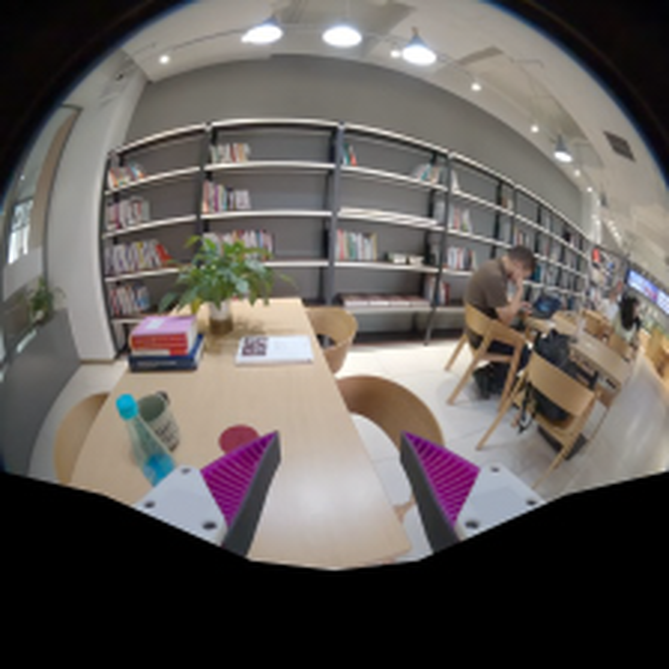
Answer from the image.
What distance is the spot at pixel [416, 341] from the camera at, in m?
approx. 2.731 m

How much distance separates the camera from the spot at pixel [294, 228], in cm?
approx. 223.9 cm

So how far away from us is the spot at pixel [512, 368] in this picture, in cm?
approx. 151.0 cm

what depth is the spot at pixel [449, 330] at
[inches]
approx. 122.2 in

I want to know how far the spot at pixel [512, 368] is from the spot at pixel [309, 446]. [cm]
approx. 163.6 cm

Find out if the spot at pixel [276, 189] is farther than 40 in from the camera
yes

